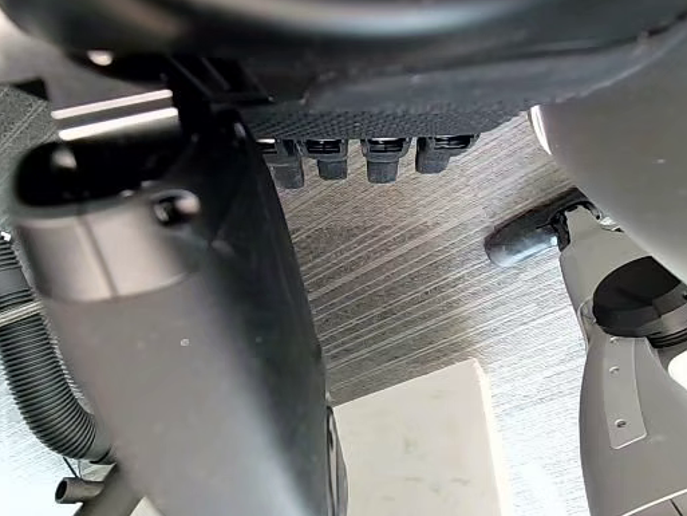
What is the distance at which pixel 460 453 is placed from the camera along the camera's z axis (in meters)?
0.580

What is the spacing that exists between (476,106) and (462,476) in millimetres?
598

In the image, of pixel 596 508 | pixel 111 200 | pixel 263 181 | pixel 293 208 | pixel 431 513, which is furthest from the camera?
pixel 293 208

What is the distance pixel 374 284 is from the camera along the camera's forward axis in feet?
2.449

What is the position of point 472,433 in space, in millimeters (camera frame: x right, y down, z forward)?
(192, 262, 598)

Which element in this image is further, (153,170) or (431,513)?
(431,513)

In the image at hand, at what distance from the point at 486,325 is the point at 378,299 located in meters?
0.206

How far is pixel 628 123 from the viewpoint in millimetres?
90

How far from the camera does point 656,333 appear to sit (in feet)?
1.070

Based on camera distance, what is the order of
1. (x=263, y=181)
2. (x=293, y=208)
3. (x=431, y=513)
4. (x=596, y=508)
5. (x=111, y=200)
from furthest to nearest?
(x=293, y=208)
(x=431, y=513)
(x=596, y=508)
(x=263, y=181)
(x=111, y=200)

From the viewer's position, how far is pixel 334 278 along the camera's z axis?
75.6 cm

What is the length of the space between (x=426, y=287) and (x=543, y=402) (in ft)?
1.133

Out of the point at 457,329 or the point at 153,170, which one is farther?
the point at 457,329

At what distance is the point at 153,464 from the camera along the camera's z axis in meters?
0.064

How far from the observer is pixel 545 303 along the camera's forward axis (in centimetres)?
70.1

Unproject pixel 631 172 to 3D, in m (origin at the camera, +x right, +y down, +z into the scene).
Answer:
(0.072, -0.021, 0.098)

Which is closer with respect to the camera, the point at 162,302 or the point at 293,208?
the point at 162,302

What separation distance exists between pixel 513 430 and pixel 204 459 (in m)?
0.920

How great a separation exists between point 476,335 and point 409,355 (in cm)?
13.7

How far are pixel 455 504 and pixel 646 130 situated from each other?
0.558m

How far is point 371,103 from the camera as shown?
0.065 m

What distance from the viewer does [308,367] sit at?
74 mm

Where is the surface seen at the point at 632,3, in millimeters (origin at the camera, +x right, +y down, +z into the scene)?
(34, -30, 46)
